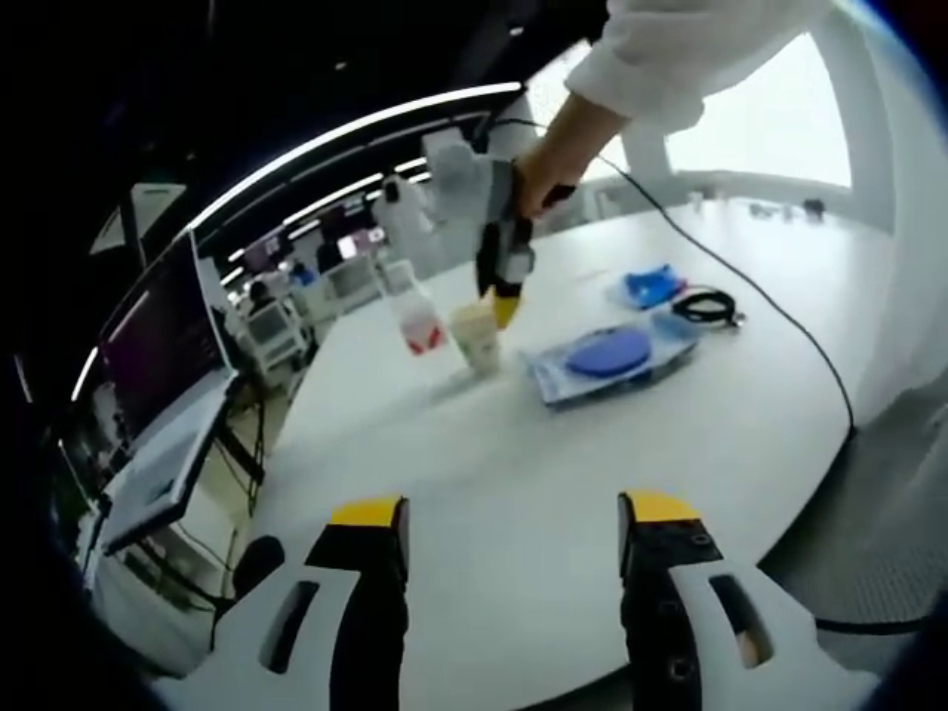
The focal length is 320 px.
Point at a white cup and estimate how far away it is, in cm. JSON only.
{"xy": [471, 322], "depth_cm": 38.6}
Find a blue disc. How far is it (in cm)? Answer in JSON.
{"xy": [616, 351], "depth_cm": 36.2}
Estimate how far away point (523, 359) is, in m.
0.430
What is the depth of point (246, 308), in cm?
206.3
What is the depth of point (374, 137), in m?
3.743
